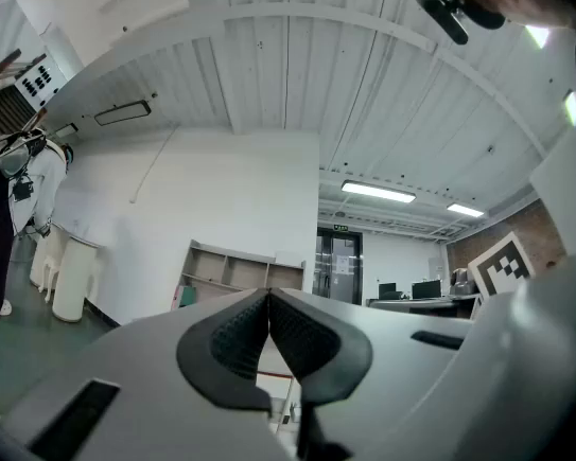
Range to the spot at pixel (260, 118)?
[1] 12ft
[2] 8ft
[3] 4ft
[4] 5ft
4

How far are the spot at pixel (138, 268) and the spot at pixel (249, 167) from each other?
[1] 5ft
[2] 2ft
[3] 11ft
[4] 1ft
1

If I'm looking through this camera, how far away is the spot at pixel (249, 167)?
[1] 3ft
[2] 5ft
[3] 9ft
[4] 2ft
2

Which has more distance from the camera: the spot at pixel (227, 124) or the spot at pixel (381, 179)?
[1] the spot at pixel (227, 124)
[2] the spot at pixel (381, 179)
2

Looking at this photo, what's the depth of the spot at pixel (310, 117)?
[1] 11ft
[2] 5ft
2

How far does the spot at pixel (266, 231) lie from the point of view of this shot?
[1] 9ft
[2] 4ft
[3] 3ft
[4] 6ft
2

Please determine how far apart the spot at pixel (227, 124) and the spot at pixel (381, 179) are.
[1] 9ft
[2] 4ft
1

